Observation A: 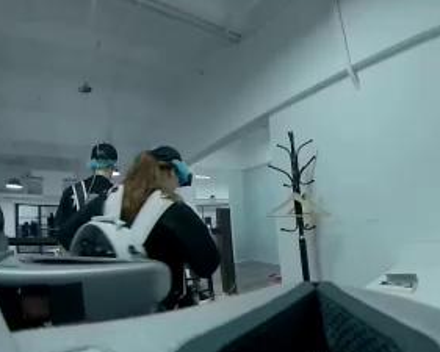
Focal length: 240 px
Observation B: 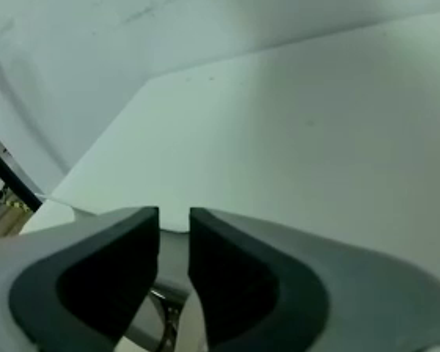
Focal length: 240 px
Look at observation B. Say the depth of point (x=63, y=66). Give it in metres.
0.50 m.

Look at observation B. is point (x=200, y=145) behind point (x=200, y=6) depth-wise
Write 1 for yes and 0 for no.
0

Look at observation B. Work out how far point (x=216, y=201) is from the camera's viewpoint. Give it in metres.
0.21 m.

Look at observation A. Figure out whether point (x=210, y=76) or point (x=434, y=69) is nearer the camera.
Point (x=434, y=69).

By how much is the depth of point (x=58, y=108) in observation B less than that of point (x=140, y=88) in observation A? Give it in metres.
4.30 m.

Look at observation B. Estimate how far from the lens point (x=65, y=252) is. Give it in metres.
0.07 m.

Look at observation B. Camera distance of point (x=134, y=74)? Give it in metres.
0.48 m.

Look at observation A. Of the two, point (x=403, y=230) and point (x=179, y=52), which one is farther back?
Point (x=179, y=52).

